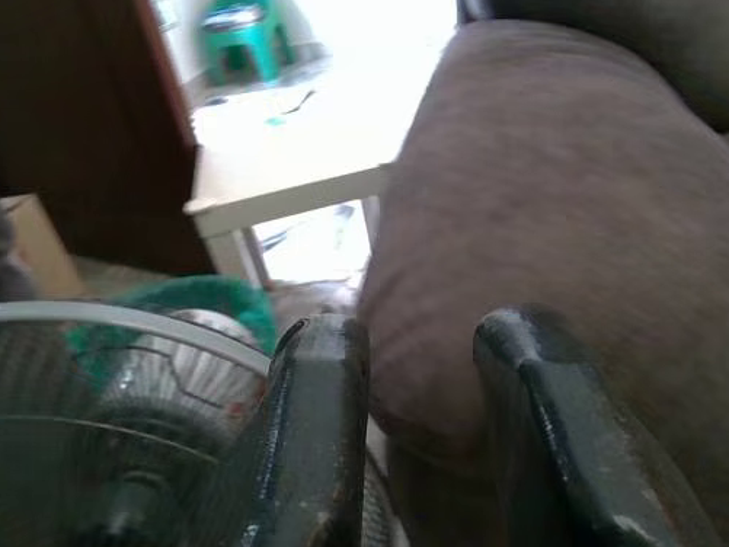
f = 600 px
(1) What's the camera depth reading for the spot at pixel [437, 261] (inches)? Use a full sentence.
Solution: By my estimate, the spot at pixel [437, 261] is 10.1 inches from the camera.
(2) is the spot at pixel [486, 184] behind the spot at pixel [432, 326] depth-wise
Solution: yes
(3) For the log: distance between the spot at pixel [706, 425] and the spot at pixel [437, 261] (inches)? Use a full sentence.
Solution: The straight-line distance between the spot at pixel [706, 425] and the spot at pixel [437, 261] is 4.9 inches.
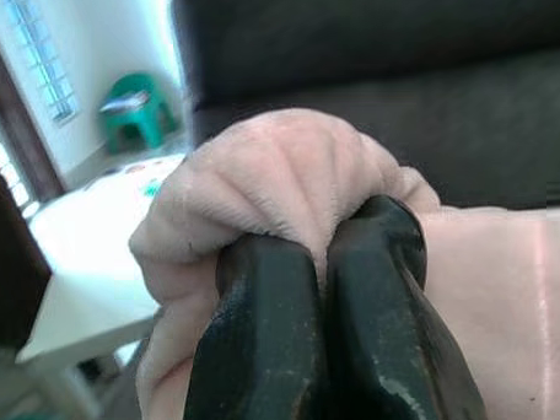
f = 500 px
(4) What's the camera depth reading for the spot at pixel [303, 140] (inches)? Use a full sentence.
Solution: By my estimate, the spot at pixel [303, 140] is 3.7 inches from the camera.
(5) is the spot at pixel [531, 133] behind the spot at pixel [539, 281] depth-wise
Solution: yes
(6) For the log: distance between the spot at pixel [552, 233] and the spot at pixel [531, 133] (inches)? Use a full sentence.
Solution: The straight-line distance between the spot at pixel [552, 233] and the spot at pixel [531, 133] is 23.2 inches.
